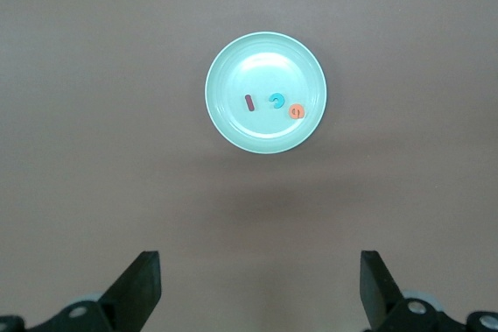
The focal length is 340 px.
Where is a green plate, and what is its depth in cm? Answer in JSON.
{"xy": [254, 60], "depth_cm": 55.9}
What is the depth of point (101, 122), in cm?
58.4
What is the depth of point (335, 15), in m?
0.55
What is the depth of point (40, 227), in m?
0.62
